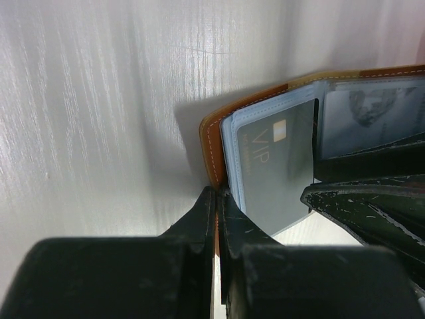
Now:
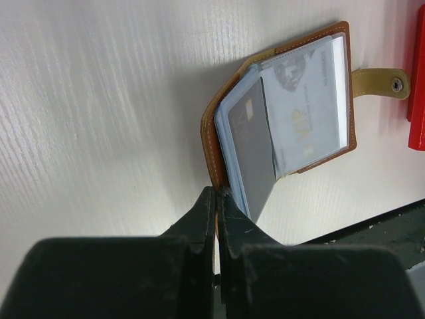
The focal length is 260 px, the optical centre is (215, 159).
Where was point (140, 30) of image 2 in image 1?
[149, 43]
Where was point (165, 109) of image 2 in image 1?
[170, 145]
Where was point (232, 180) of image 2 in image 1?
moved
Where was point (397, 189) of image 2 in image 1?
hidden
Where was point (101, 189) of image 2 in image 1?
hidden
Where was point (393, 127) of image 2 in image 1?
hidden
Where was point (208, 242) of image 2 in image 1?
on the gripper
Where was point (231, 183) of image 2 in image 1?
moved
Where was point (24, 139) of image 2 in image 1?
out of view
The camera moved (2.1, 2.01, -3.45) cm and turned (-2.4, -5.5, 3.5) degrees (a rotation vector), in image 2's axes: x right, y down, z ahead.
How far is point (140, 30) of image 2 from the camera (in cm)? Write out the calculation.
In image 1: (149, 43)
Lens distortion: small
Without the rotation = (149, 43) rotated by (2.4, 5.5, -3.5) degrees = (167, 36)
Parallax in x = 167 - 140 = 27 px
Pixels from centre = 167 - 215 = -48 px
Depth = (focal length * move right - pixels from centre * move ahead) / parallax = (260 * 2.1 - (-48) * (-3.45)) / 27 = (546 - 165.6) / 27 = 380.4 / 27 = 14.1 cm
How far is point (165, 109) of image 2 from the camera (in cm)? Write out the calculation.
In image 1: (170, 145)
Lens distortion: small
Without the rotation = (170, 145) rotated by (2.4, 5.5, -3.5) degrees = (194, 136)
Parallax in x = 194 - 165 = 29 px
Pixels from centre = 194 - 215 = -21 px
Depth = (focal length * move right - pixels from centre * move ahead) / parallax = (260 * 2.1 - (-21) * (-3.45)) / 29 = (546 - 72.45) / 29 = 473.55 / 29 = 16.3 cm
